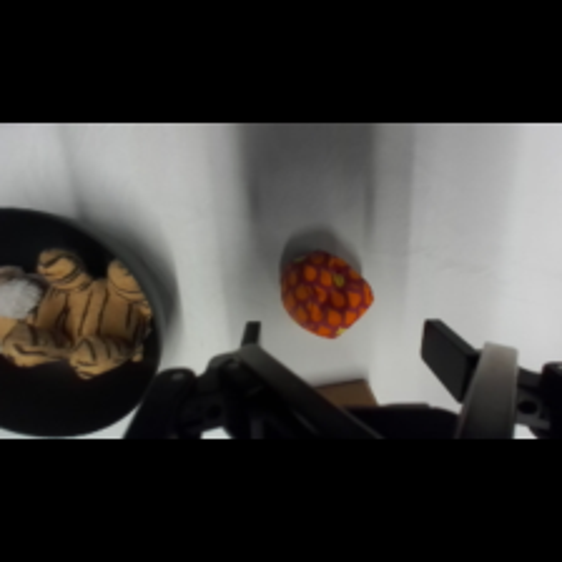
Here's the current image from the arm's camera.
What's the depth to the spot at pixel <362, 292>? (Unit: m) Approximately 0.231 meters.
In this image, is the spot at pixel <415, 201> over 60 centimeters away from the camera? nope
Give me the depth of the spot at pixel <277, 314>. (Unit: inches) I'd say 11.0 inches.
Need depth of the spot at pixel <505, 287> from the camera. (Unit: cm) 27.8 centimeters from the camera.
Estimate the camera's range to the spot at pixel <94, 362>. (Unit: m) About 0.197 meters.
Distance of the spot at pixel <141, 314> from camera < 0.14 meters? nope
